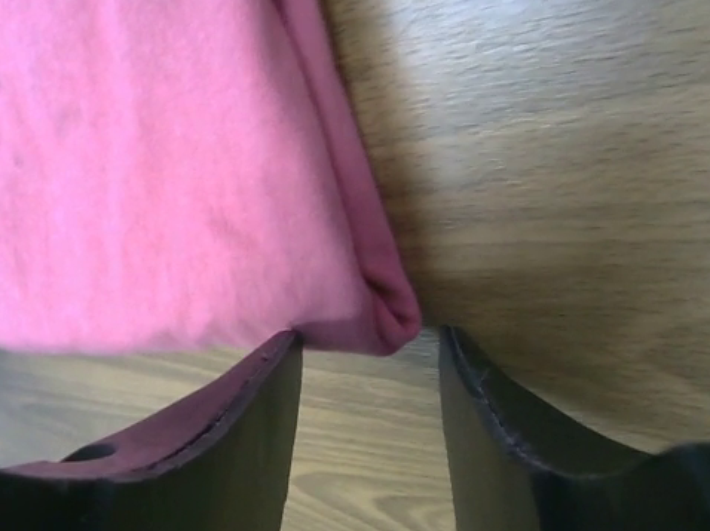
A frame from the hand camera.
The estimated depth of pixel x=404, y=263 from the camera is 0.148m.
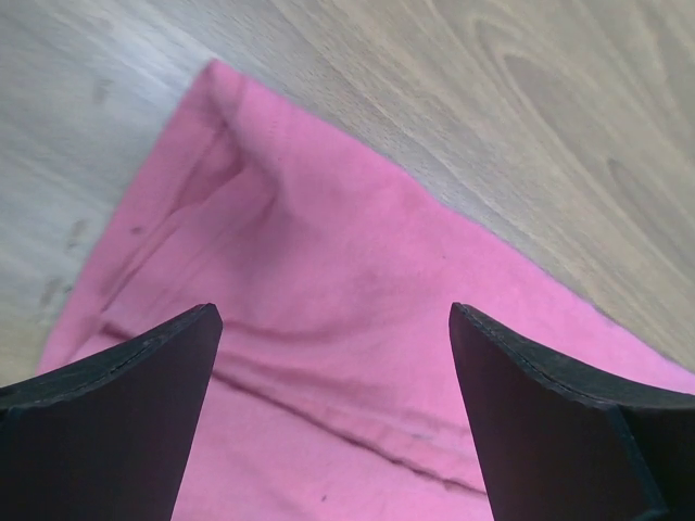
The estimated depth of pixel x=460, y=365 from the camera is 0.140m.
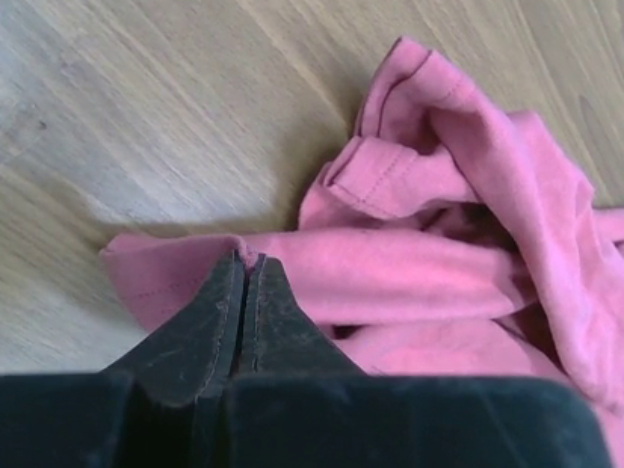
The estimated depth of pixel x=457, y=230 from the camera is 0.269m.
